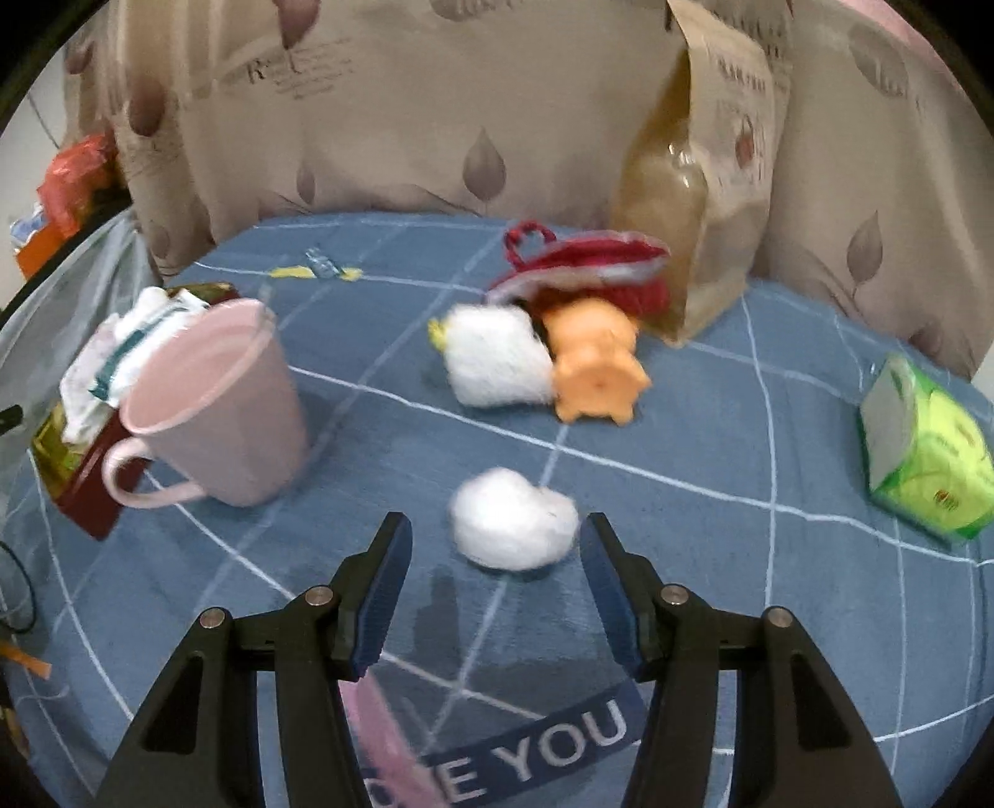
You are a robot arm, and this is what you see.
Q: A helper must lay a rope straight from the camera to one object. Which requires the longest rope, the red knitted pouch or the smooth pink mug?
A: the red knitted pouch
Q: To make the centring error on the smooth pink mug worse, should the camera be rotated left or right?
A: right
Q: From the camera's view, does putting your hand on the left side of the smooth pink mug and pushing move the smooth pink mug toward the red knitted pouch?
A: yes
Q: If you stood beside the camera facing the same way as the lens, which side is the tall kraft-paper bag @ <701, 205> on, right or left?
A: right
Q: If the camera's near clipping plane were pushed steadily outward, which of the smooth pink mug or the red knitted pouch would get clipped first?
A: the smooth pink mug
